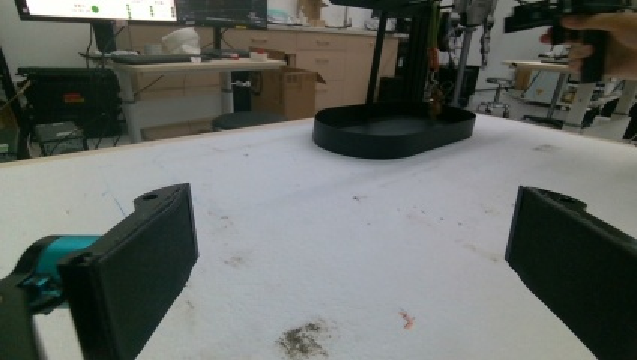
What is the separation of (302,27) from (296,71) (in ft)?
1.70

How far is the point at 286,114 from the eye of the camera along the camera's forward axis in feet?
7.77

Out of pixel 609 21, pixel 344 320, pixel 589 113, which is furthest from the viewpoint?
pixel 589 113

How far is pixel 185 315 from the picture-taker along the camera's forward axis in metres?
0.16

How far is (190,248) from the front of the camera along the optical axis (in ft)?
0.29

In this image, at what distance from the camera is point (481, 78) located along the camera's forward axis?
12.549 ft

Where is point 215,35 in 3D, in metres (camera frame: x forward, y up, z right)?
(1.973, 0.882, -0.627)

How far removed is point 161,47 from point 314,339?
6.335 feet

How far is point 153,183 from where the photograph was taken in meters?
0.30

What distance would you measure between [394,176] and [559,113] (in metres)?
4.01

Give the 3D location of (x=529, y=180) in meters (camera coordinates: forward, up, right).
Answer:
(0.357, -0.001, 0.233)

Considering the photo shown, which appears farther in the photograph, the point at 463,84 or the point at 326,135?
the point at 463,84

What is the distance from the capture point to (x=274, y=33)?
2468 mm

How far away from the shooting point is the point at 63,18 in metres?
1.33

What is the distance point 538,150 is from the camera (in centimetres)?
46.3

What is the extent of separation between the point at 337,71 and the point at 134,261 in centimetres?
309.6

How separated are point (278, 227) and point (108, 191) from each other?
161mm

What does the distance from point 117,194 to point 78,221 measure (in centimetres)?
4.6

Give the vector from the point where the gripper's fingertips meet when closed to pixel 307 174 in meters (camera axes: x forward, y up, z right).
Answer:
(0.227, 0.013, -0.022)

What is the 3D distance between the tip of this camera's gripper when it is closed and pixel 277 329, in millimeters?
86

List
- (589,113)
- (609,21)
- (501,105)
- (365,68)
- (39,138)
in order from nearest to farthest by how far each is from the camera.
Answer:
1. (609,21)
2. (39,138)
3. (589,113)
4. (365,68)
5. (501,105)

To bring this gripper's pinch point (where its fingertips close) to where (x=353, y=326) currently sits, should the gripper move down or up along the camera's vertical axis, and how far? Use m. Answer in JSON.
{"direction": "down", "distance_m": 0.066}

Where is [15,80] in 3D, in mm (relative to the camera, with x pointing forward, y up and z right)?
(2241, 692, -2094)

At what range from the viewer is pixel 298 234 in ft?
0.78

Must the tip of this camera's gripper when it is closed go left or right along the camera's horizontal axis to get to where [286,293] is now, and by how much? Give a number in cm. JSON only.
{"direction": "left", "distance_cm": 2.8}

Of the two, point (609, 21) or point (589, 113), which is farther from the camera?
point (589, 113)
